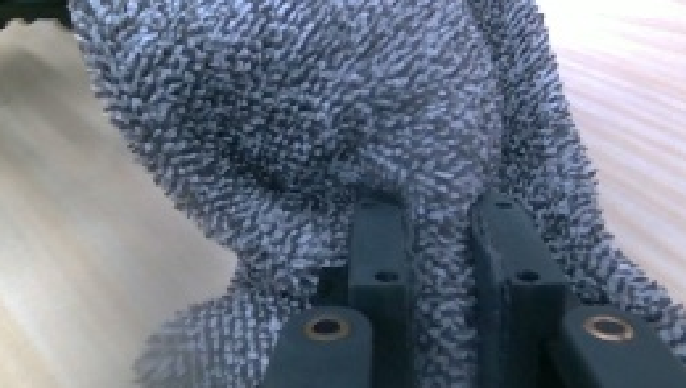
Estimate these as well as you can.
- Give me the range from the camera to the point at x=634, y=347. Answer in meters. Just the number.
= 0.061
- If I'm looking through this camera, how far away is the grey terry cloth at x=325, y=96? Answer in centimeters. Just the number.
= 9.4
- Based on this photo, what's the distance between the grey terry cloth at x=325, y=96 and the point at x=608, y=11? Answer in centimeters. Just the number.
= 19.4
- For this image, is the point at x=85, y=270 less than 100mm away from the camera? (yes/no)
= no
